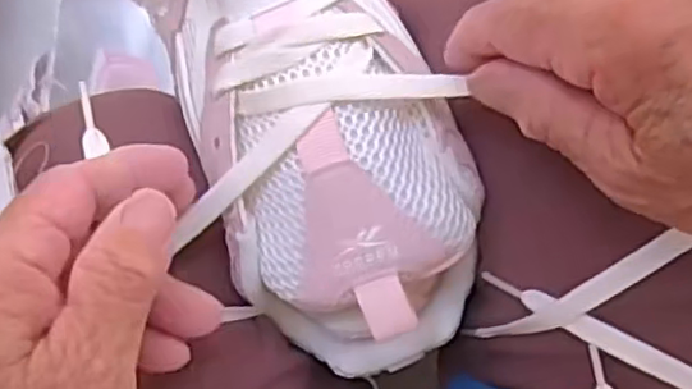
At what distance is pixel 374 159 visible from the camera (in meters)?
0.269

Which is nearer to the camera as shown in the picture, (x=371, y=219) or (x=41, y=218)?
(x=41, y=218)

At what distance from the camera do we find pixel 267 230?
281mm

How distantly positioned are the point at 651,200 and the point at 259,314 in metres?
0.147

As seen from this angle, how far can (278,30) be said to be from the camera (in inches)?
10.46

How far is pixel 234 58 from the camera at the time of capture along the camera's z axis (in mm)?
271

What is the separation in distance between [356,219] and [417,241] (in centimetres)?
2.1

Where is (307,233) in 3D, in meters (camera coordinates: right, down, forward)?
(-0.013, 0.013, 0.273)

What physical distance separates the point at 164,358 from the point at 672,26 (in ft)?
0.566

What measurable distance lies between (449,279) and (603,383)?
6.9cm

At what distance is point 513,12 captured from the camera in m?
0.230

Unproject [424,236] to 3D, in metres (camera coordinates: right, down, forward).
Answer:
(0.025, 0.013, 0.271)

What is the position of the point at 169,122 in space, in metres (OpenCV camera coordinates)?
(-0.068, -0.028, 0.311)

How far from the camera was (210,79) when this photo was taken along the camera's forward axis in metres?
0.277

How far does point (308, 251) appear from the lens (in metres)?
0.274

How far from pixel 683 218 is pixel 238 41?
0.144m

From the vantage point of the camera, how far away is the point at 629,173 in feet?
0.728

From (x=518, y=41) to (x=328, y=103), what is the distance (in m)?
0.064

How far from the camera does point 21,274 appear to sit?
205 mm
